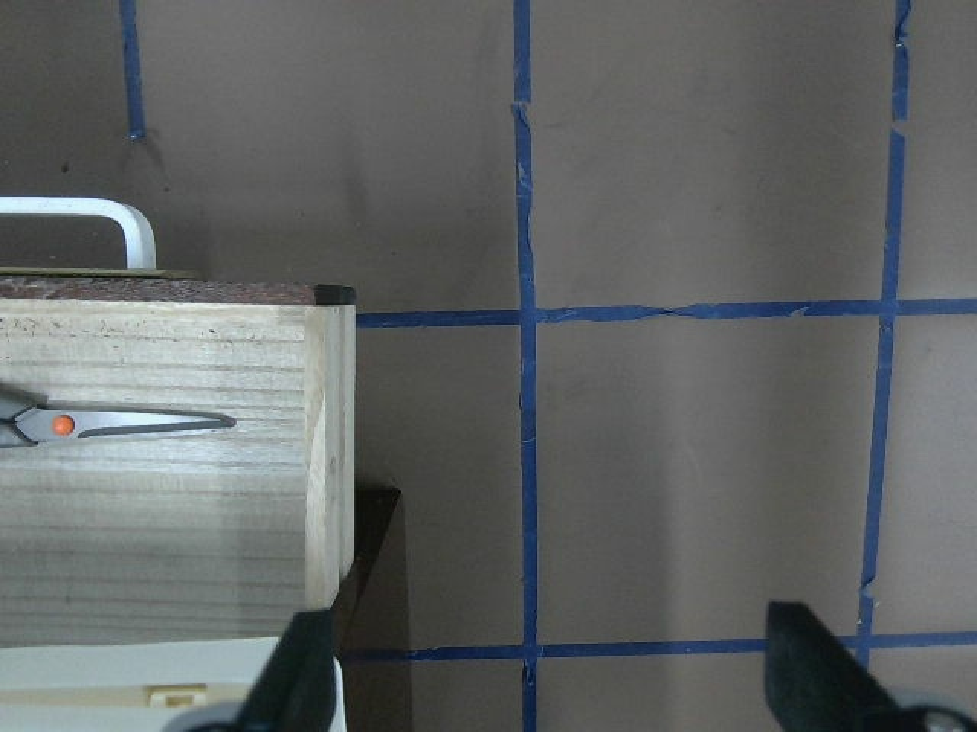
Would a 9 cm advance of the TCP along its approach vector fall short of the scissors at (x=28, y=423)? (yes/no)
yes

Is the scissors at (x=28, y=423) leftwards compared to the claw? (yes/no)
yes

